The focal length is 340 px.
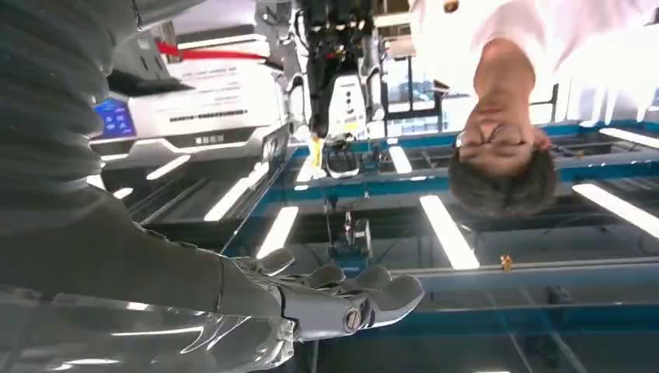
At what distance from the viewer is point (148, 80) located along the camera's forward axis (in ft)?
3.976

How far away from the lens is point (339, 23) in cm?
198.0

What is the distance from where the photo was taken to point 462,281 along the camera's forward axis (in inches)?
98.19

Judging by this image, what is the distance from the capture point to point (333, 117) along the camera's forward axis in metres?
2.047

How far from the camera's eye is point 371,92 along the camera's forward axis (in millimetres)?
2229

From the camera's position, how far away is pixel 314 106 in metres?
2.095

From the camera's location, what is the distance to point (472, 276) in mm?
2476

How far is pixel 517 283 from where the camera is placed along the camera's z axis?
2469 millimetres

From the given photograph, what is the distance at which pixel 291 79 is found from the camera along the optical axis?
1963 millimetres
